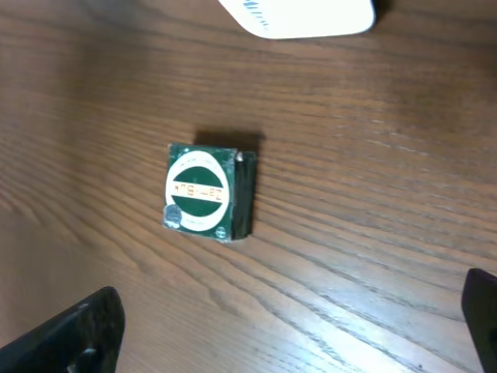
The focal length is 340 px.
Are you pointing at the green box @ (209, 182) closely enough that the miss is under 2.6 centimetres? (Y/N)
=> N
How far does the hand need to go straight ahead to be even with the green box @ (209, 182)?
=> Roughly 5.3 inches ahead of the tips.
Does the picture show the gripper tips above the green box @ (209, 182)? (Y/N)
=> N.
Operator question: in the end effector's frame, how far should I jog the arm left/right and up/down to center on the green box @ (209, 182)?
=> Go 2.0 inches left and 0.8 inches down.
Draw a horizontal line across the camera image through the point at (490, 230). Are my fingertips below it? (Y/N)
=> Y.
